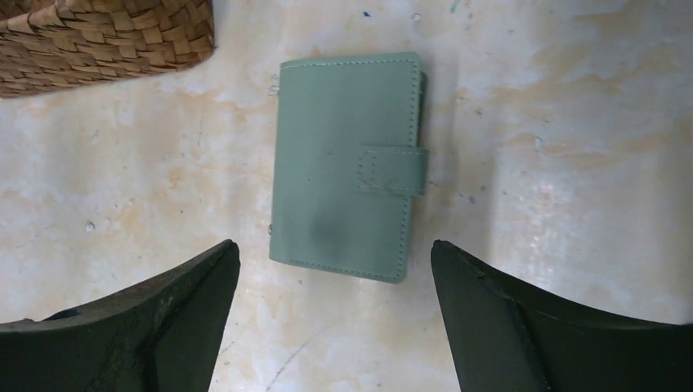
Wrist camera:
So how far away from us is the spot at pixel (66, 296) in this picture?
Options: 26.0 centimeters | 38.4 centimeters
26.0 centimeters
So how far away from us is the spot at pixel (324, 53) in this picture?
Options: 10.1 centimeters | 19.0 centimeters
19.0 centimeters
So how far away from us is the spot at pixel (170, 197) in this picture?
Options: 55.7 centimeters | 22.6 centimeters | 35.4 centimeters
22.6 centimeters
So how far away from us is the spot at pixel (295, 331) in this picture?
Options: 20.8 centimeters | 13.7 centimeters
20.8 centimeters
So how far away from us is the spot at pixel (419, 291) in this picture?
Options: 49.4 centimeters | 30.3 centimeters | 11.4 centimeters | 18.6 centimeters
18.6 centimeters
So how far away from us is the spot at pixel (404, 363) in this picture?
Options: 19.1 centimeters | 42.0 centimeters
19.1 centimeters
